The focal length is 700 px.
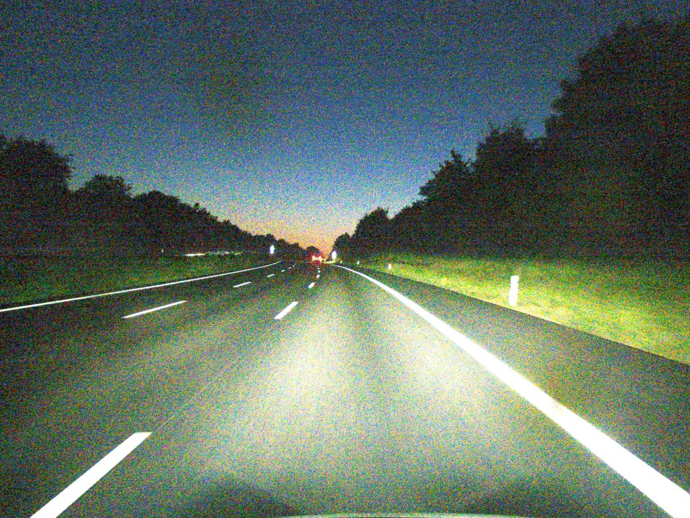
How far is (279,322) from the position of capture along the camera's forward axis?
1648 cm

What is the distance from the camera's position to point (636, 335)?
1372cm

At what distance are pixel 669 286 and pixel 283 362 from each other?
13.5 meters

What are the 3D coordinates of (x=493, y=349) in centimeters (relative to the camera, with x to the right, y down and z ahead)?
(256, 148, 1191)

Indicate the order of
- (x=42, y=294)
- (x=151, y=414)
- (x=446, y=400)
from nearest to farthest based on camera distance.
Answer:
(x=151, y=414), (x=446, y=400), (x=42, y=294)

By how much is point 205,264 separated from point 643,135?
1630 inches

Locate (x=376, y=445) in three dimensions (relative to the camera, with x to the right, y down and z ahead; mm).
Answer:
(261, 1456, 5710)

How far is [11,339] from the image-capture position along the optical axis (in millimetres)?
13024

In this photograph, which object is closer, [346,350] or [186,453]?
[186,453]

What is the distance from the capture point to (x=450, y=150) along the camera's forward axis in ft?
252

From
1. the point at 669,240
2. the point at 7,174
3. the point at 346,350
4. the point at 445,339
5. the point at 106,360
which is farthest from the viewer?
the point at 7,174

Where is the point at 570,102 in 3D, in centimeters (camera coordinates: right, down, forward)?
(1007, -667, 3068)

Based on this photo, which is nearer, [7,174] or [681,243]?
[681,243]

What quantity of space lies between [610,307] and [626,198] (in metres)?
8.96

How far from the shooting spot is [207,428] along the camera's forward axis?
6299 mm

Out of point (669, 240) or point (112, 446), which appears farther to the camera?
point (669, 240)

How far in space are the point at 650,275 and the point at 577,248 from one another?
8679 mm

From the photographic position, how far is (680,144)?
21145 mm

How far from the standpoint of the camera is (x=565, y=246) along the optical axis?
30.1 metres

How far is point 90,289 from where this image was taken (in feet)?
98.2

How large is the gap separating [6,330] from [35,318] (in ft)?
8.52

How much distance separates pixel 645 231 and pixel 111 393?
64.1ft

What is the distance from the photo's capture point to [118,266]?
119 ft
